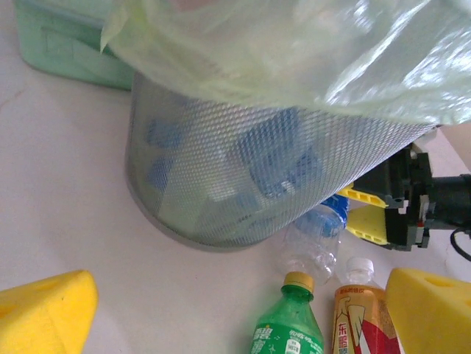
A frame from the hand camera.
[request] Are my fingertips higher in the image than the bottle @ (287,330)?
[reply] yes
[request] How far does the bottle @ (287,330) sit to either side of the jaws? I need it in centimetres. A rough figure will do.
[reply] 4 centimetres to the right
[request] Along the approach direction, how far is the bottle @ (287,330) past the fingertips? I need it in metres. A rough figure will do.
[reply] 0.09 metres
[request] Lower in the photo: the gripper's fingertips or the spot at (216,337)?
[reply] the spot at (216,337)
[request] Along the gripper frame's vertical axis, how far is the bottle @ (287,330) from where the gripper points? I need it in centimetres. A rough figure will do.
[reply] 15 centimetres down
